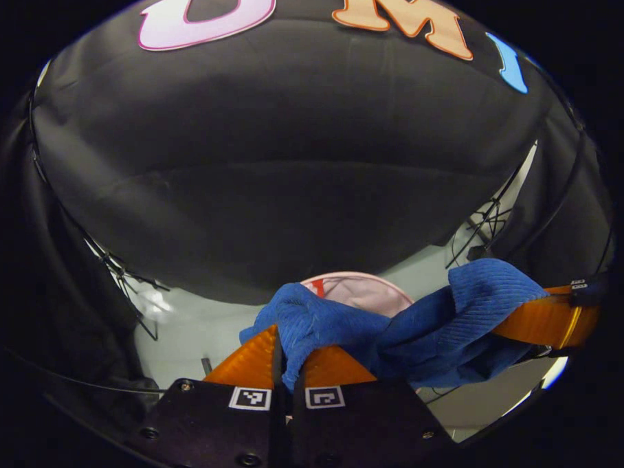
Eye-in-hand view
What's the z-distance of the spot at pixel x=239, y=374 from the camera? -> 7.9 cm
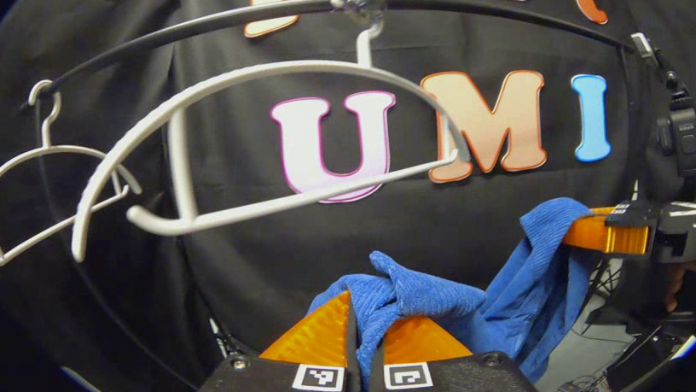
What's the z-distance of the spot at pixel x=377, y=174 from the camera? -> 61.1 cm
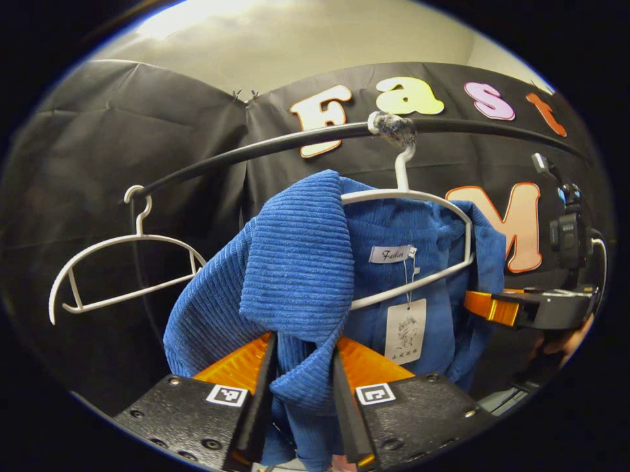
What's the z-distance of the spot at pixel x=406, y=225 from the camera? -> 15.6 cm
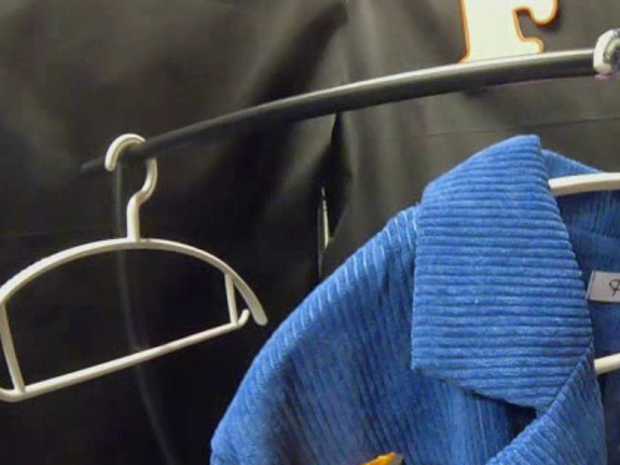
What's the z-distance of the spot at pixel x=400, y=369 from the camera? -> 13.9 cm
